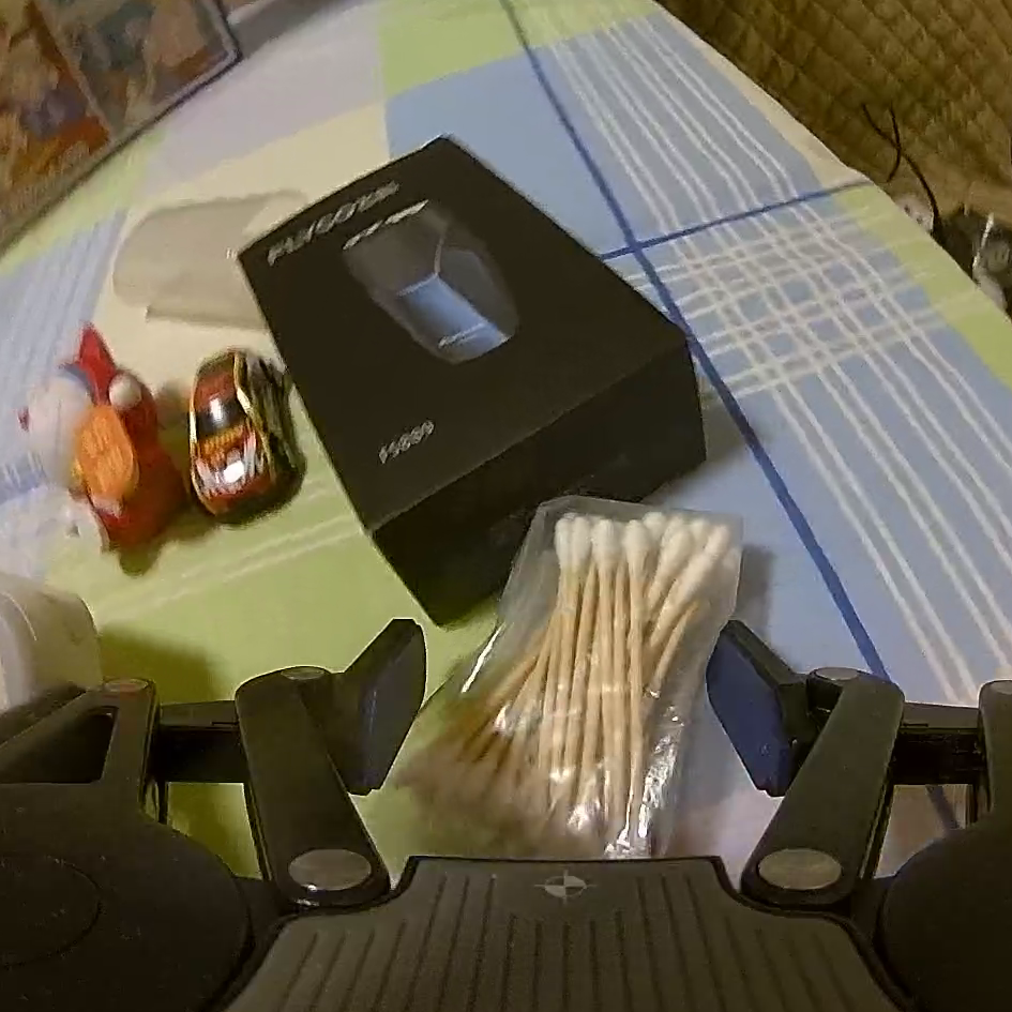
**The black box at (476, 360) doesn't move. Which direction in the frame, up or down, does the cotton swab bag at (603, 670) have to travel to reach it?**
up

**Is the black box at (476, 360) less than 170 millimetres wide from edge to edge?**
yes

